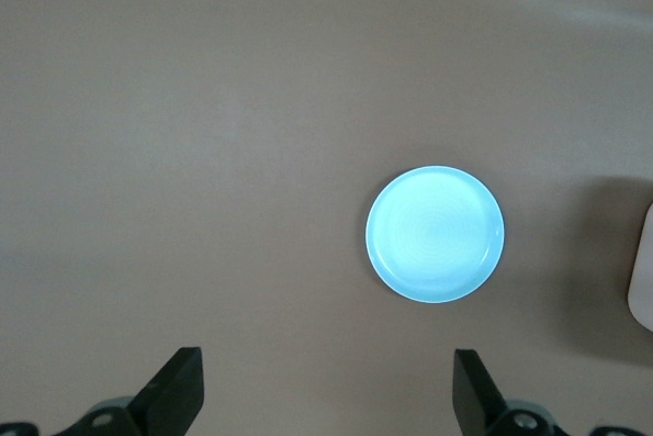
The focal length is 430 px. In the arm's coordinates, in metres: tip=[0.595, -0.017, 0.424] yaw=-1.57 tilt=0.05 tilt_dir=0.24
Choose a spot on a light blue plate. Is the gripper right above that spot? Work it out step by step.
Light blue plate: pixel (435, 228)
Going straight down, the gripper lands at: (351, 244)
Gap right in the picture ≈ 0.115 m
Gap up in the picture ≈ 0.020 m
Picture right, in the arm's axes = (cos(yaw), sin(yaw)) = (cos(-1.57), sin(-1.57)) = (0.001, -1.000)
Picture up, in the arm's axes = (-sin(yaw), cos(yaw)) = (1.000, 0.001)
Move = gap right × picture right + gap up × picture up = 0.115 × (0.001, -1.000) + 0.020 × (1.000, 0.001) = (0.020, -0.115) m
Target = tip + move = (0.595, -0.017) + (0.020, -0.115) = (0.615, -0.132) m
Length of the move = √(0.020² + (-0.115)²) = 0.117 m
Lined up (within 0.02 m)? 0.117 ≥ 0.02, so no
